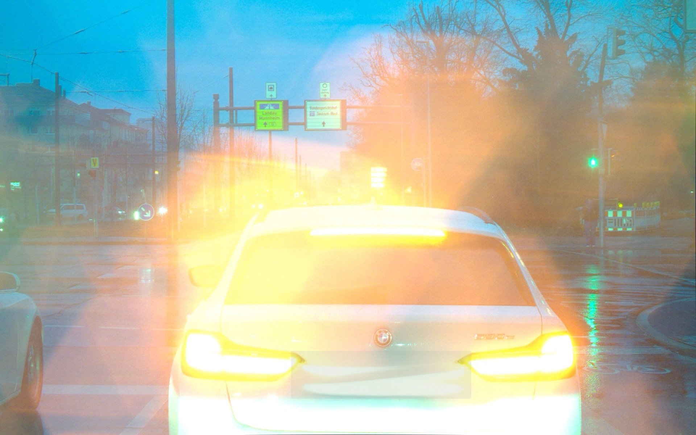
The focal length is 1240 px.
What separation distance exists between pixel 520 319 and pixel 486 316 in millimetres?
138

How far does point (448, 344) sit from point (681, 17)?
12.6m

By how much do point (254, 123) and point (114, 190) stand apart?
25254 mm

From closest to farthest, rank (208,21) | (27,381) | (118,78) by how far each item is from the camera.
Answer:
(27,381) → (118,78) → (208,21)

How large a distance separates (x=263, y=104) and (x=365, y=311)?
2549 inches

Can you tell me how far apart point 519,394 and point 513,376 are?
73 mm

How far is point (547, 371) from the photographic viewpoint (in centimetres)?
486

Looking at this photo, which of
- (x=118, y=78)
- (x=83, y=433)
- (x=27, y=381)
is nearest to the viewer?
(x=83, y=433)

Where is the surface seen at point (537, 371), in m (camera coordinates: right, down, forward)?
(0.75, 0.61, 4.86)

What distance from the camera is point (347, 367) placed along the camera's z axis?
4.88 metres

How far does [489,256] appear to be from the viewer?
4.84 m

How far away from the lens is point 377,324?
4864mm

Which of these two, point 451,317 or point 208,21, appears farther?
point 208,21

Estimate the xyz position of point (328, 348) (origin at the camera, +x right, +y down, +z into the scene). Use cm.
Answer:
(-7, 52, 484)

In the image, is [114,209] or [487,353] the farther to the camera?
[114,209]

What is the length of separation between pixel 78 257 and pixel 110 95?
7551 mm

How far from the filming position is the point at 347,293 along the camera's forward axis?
16.0 feet

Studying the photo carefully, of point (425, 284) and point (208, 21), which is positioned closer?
point (425, 284)

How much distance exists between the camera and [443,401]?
191 inches

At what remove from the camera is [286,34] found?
68.8m

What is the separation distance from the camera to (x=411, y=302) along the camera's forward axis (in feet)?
16.0

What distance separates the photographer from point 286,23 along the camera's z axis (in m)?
68.7

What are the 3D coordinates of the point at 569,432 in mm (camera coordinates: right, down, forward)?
(879, 855, 4876)
